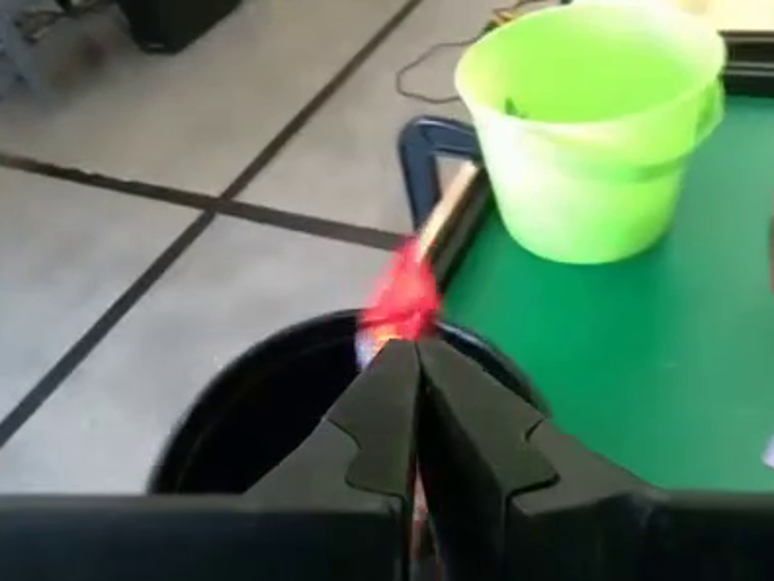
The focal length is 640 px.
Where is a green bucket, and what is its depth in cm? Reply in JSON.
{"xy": [589, 89], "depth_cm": 43.0}
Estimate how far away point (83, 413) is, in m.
1.598
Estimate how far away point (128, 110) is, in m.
2.872
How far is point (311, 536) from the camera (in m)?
0.035
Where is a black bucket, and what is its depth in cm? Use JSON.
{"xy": [255, 413], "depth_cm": 26.3}
